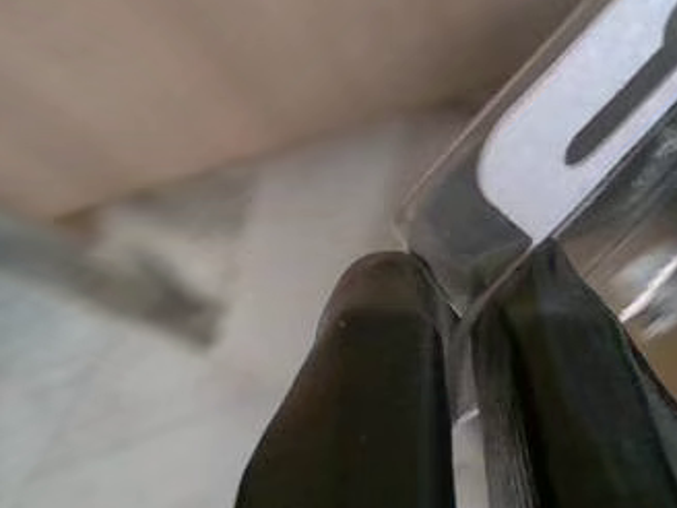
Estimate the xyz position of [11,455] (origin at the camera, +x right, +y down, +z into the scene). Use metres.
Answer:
(-0.305, 0.188, 0.816)

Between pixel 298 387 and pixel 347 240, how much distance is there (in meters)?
0.704

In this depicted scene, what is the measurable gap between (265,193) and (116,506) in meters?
0.313

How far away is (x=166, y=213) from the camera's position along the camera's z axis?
825 millimetres

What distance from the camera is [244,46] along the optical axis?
0.542m

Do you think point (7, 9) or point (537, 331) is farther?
point (7, 9)

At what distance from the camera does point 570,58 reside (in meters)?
0.076

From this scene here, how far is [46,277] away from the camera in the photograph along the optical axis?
839 mm

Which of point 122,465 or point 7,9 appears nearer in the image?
point 7,9

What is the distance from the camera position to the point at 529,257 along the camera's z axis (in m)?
0.080

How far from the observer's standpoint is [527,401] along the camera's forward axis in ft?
0.220

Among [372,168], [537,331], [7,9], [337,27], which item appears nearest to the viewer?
[537,331]

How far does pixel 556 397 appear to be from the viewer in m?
0.065

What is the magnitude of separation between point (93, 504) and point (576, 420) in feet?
2.596

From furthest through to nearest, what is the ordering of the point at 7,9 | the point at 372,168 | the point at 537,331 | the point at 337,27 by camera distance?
1. the point at 372,168
2. the point at 337,27
3. the point at 7,9
4. the point at 537,331

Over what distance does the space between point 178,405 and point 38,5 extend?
432 millimetres

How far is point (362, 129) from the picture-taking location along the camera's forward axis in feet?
2.602

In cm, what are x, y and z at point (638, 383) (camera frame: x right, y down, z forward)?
(2.4, 1.0, 6.6)

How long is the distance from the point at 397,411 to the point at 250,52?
1.692ft

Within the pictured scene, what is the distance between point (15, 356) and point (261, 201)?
0.283 meters

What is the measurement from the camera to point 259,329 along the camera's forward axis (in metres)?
0.778

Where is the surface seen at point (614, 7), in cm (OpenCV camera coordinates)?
(2.5, -2.2, 7.3)
